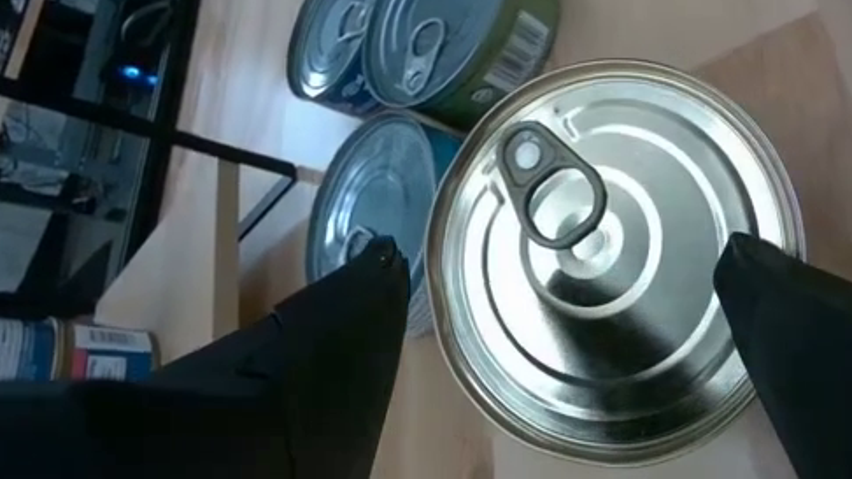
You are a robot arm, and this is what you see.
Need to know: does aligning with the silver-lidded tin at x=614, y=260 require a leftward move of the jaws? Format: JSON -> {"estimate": false}
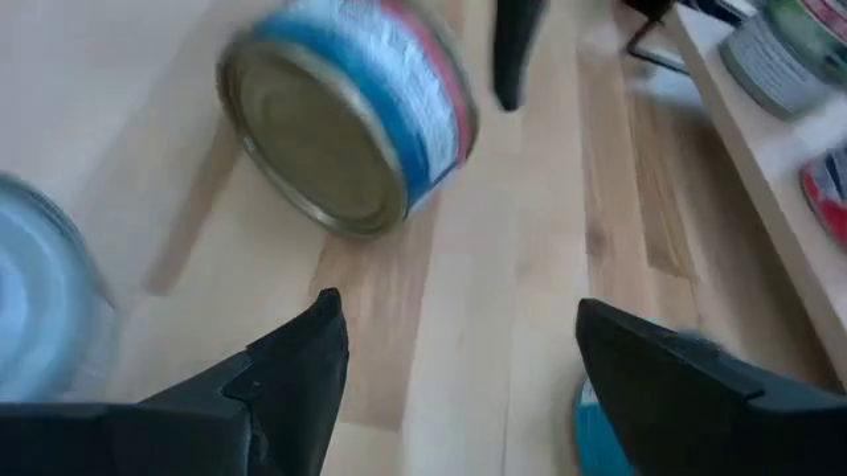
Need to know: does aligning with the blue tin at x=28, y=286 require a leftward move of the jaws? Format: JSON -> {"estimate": true}
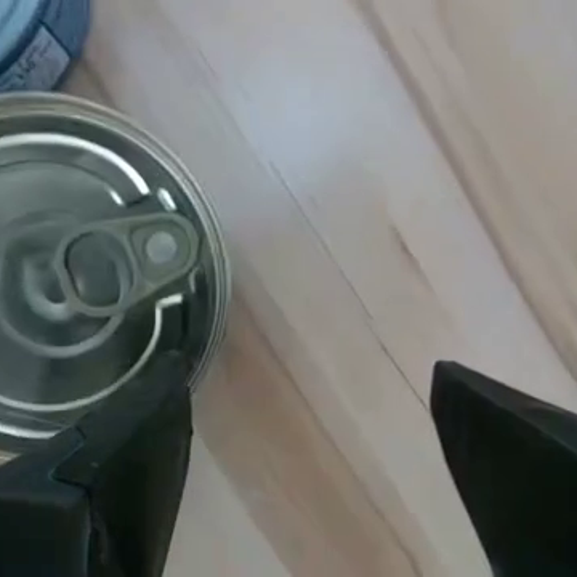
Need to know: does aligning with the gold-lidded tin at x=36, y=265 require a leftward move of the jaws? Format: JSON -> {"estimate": true}
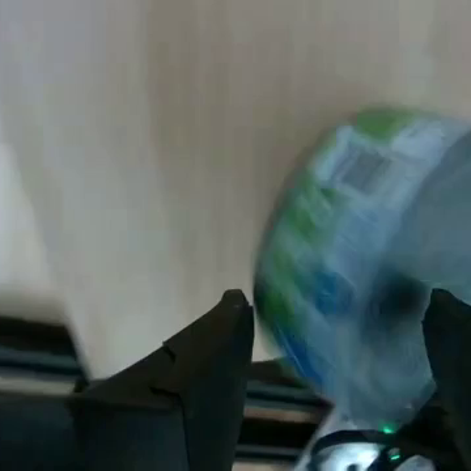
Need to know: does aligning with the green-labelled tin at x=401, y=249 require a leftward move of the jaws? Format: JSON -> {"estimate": false}
